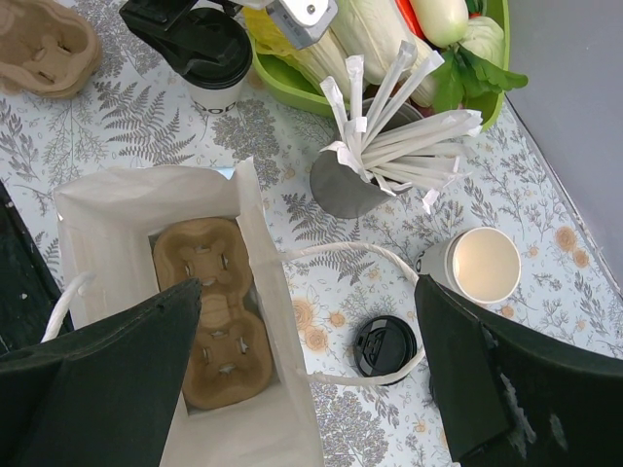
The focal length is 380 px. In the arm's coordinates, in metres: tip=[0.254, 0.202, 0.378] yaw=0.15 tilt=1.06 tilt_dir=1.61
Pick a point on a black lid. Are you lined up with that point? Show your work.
Black lid: pixel (385, 344)
Going straight down, the gripper lands at: (277, 294)
Error right in the picture ≈ 0.178 m
Error up in the picture ≈ -0.060 m
Picture right, in the arm's axes = (cos(yaw), sin(yaw)) = (cos(0.15), sin(0.15)) = (0.989, 0.149)
Picture up, in the arm's axes = (-sin(yaw), cos(yaw)) = (-0.149, 0.989)
Move = error right · picture right + error up · picture up = 0.178 · (0.989, 0.149) + (-0.060) · (-0.149, 0.989) = (0.185, -0.033) m
Target = tip + move = (0.254, 0.202) + (0.185, -0.033) = (0.439, 0.169) m
Distance to move = √(0.185² + (-0.033)²) = 0.188 m
Lined up (within 0.02 m)? 0.188 ≥ 0.02, so no
